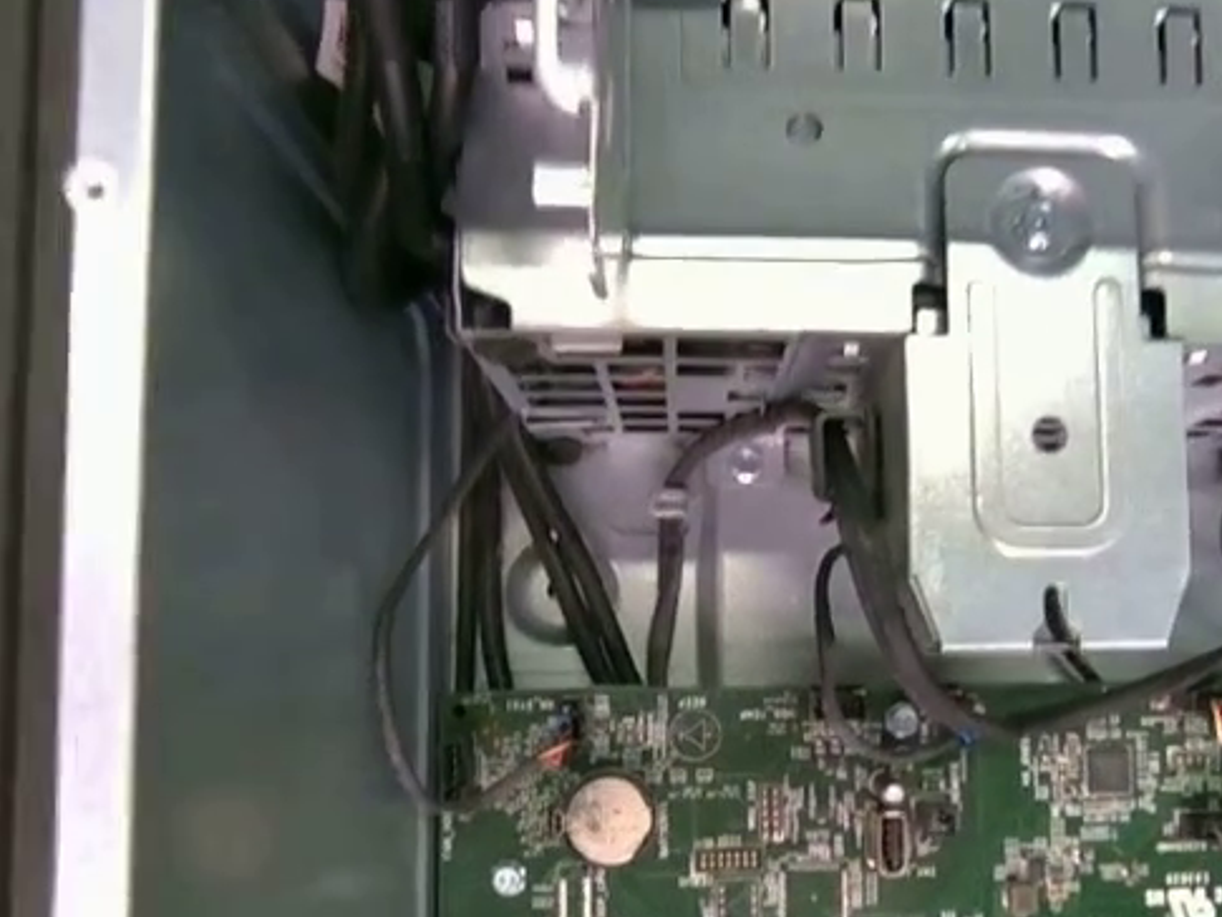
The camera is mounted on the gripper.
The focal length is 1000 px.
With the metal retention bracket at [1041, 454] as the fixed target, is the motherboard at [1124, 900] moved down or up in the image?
Up.
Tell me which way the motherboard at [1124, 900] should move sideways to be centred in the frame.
Left.
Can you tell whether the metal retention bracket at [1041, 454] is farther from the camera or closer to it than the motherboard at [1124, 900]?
Closer.
